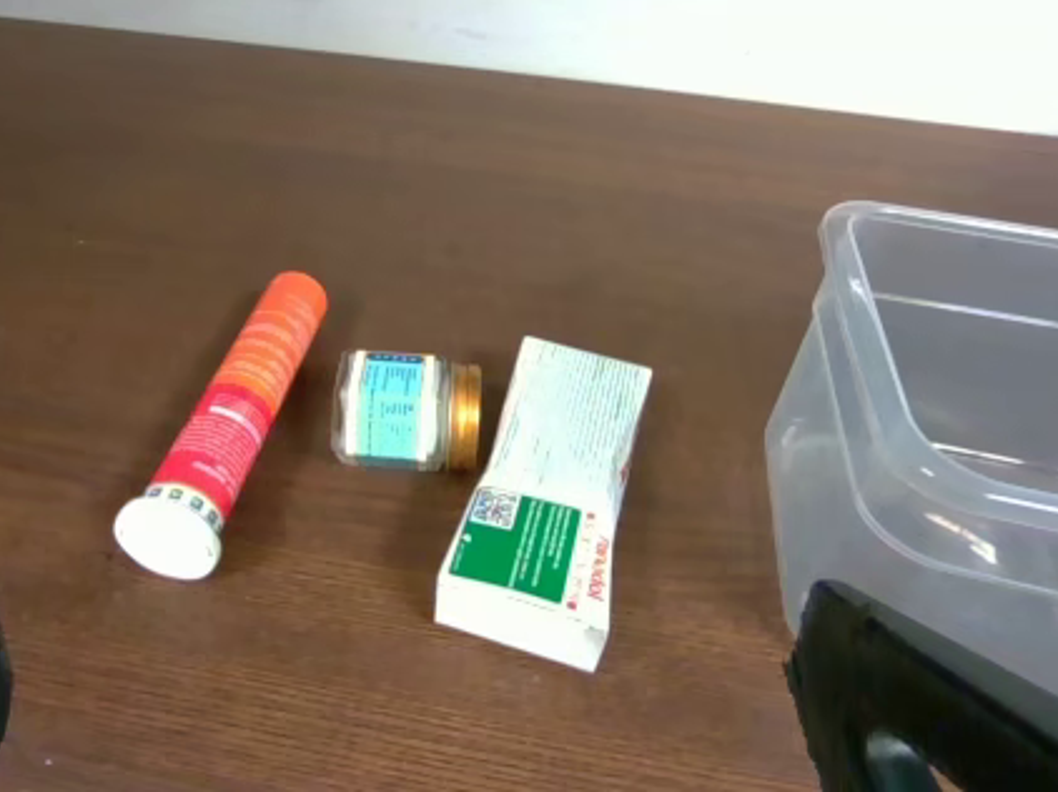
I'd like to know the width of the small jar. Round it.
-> 5cm
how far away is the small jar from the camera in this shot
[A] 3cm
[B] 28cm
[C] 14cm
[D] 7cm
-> [B] 28cm
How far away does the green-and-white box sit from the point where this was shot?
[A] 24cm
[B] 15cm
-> [A] 24cm
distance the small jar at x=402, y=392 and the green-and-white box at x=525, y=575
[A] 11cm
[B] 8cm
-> [B] 8cm
